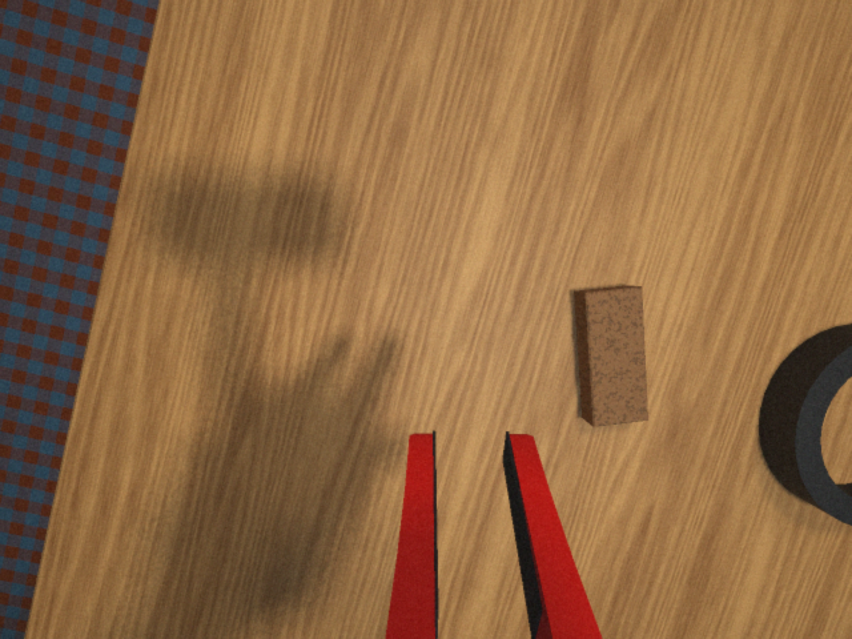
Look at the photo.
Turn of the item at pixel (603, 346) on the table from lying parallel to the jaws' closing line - 84°
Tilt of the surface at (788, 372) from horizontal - 90°
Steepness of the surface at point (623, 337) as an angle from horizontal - 0°
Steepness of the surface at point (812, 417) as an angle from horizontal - 0°
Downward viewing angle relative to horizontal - 82°
